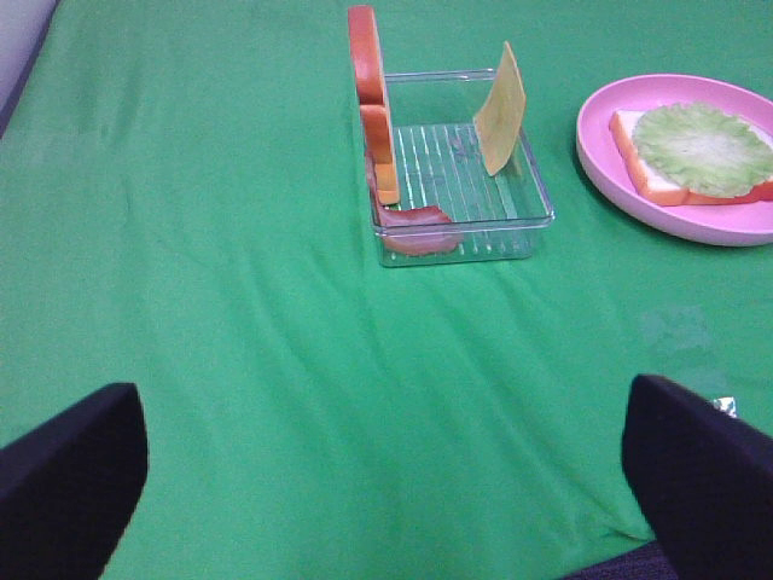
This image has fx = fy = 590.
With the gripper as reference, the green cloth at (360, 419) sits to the left.
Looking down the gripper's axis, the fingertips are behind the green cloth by 21.8cm.
